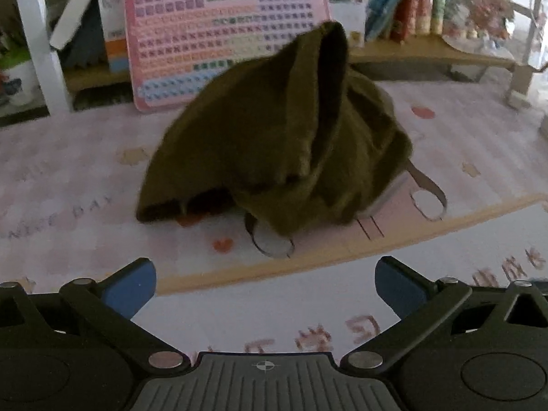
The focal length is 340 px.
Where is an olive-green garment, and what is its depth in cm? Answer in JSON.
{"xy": [292, 136], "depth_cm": 22.0}
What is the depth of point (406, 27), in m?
0.566
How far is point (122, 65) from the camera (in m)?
0.480
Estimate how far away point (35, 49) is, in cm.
40.3
